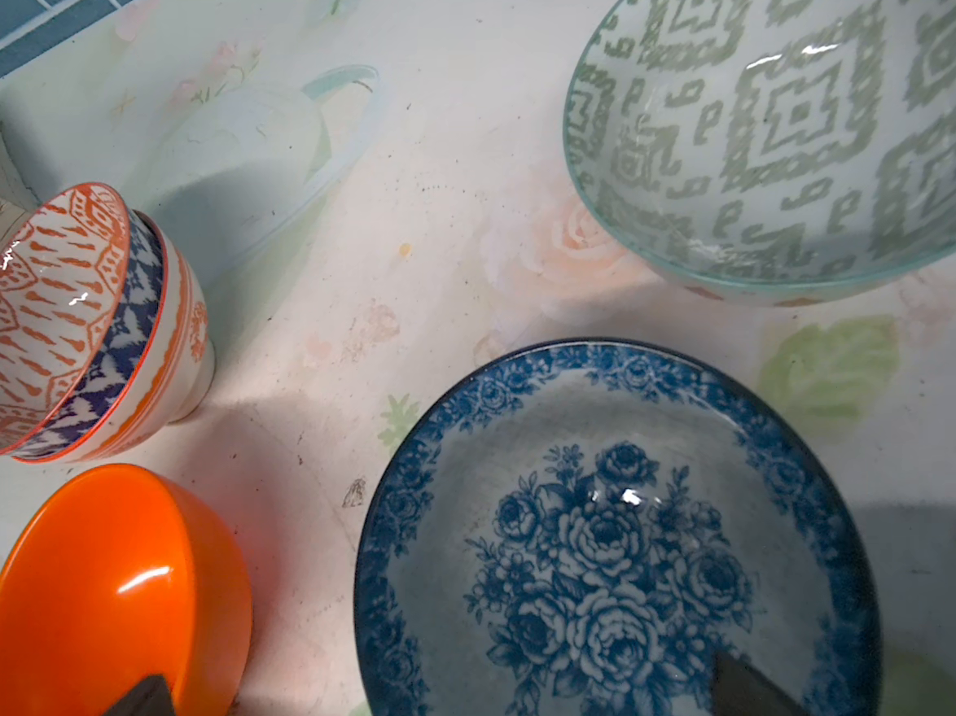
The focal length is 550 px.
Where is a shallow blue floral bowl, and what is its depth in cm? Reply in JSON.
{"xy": [611, 525], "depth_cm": 17.3}
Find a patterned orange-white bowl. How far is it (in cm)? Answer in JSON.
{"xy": [51, 290], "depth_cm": 27.0}
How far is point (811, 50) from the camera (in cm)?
18.2
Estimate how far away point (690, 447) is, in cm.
15.2
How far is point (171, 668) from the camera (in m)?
0.23
